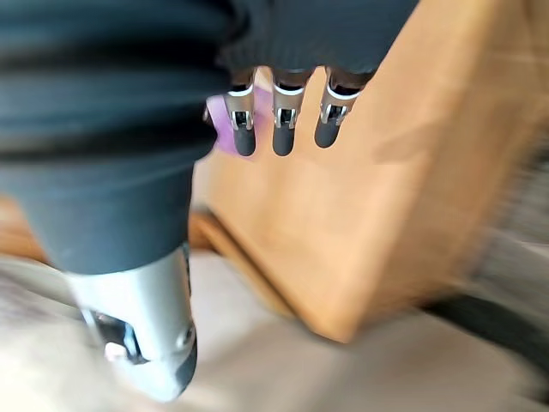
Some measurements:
The estimated depth of the surface at 369,51 from the camera is 6.8cm.
The estimated depth of the surface at 527,112 from the camera is 21.6cm.
The estimated depth of the surface at 343,27 from the camera is 6.0cm.
The estimated depth of the surface at 74,87 from the camera is 4.1cm.
The estimated depth of the surface at 428,125 from the camera is 17.2cm.
The estimated depth of the surface at 169,195 from the camera is 6.1cm.
The depth of the surface at 503,112 is 19.8cm.
